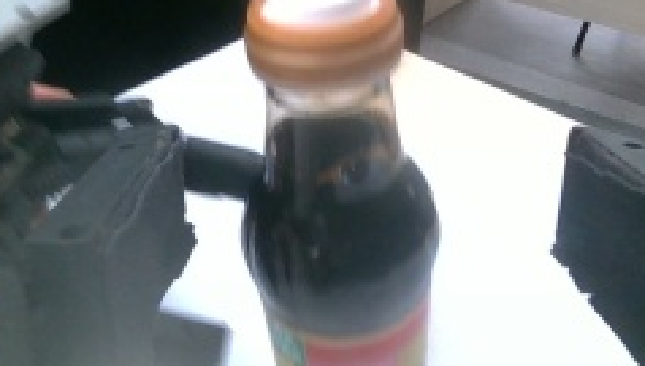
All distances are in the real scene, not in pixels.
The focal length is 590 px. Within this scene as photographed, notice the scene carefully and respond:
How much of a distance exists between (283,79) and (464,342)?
23.7 cm

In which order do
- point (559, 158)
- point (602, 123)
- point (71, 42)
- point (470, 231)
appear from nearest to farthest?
point (470, 231)
point (559, 158)
point (71, 42)
point (602, 123)

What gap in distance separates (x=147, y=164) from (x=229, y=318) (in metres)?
0.287

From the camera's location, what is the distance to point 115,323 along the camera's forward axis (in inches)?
2.82

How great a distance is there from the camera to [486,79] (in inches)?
67.23

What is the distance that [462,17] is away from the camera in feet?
6.597

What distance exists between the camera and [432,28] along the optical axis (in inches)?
77.90

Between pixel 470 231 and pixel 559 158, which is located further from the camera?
pixel 559 158

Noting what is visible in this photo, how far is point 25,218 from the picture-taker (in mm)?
193

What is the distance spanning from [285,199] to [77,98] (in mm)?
107

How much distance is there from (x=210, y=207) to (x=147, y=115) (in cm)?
19.5

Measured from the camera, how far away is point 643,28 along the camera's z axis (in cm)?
135.8

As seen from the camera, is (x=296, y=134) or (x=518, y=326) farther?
(x=518, y=326)

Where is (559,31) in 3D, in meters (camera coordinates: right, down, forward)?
(0.774, -0.495, 1.883)

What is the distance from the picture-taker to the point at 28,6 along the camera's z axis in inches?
6.81

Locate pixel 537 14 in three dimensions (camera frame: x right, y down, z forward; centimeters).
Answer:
(74.0, -57.7, 197.8)

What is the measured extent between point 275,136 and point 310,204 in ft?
0.070

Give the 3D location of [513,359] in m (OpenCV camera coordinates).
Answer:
(0.101, 0.093, 0.322)

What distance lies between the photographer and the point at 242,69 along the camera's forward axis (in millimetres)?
578

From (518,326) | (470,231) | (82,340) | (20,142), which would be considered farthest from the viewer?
(470,231)

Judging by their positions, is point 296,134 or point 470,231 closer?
point 296,134

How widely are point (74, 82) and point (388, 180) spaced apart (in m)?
0.966

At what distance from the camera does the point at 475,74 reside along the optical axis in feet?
5.701
